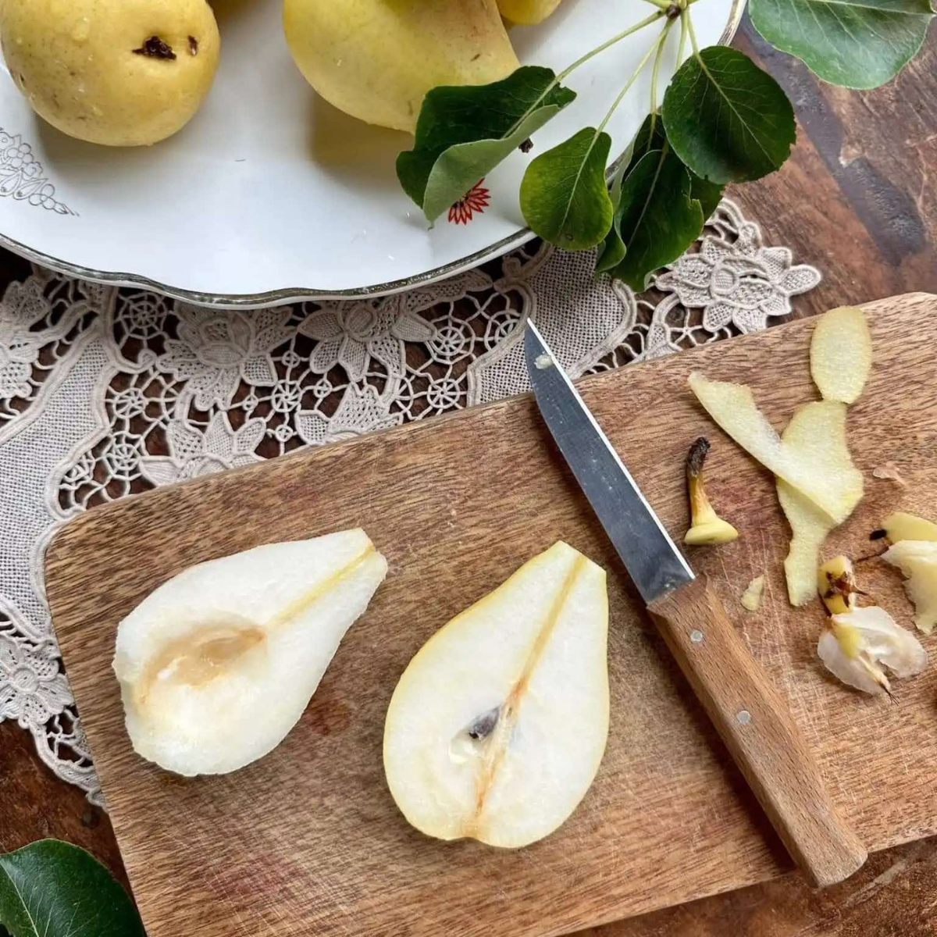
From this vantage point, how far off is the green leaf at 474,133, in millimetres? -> The depth is 390 mm.
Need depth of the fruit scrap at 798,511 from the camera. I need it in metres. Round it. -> Somewhere near 0.41 m.
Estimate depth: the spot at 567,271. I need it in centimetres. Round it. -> I'd estimate 44 cm.
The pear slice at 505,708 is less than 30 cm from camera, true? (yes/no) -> No
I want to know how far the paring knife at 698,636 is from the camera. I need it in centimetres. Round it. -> Maybe 40 cm.
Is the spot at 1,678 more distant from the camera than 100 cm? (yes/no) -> No
